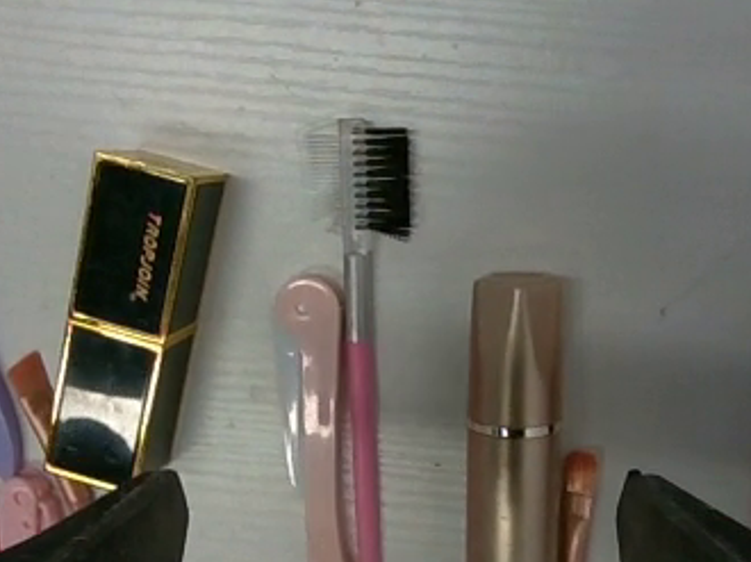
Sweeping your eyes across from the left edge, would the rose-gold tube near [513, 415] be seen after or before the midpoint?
After.
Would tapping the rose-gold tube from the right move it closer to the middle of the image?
Yes.
